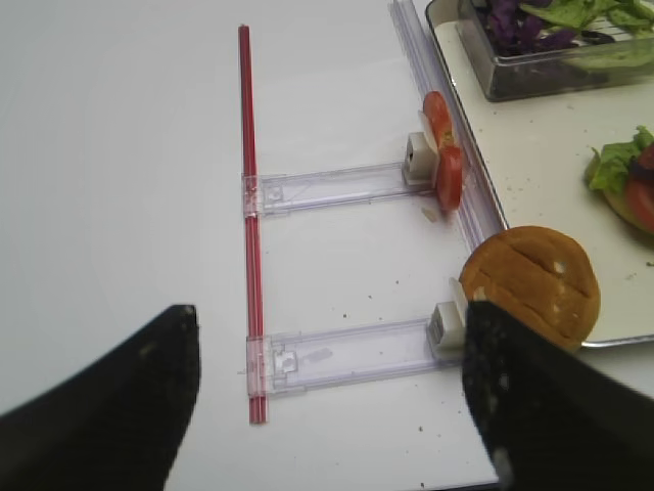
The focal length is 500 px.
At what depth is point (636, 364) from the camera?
1.048 feet

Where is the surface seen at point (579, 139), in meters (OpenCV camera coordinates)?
(0.210, -0.069, 0.422)

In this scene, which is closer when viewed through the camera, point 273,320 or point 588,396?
point 588,396

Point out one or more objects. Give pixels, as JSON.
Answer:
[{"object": "clear holder", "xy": [327, 186]}]

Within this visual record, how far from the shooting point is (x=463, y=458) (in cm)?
29.5

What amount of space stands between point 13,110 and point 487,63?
43.9 centimetres

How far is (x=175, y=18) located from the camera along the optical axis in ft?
1.790

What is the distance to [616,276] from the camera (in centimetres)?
35.1

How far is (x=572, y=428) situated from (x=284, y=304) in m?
0.292

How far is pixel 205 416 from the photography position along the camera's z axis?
31.5cm

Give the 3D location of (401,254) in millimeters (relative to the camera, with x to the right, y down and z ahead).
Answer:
(54, 24, 372)

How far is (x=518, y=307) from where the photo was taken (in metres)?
0.296

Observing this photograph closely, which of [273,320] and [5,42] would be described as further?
[5,42]

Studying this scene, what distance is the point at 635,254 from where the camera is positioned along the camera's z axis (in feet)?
1.181

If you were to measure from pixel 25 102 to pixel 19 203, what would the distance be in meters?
0.124

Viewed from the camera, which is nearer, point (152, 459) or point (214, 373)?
point (152, 459)

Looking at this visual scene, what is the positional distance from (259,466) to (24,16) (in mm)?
545

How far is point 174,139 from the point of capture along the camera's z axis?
44.7cm
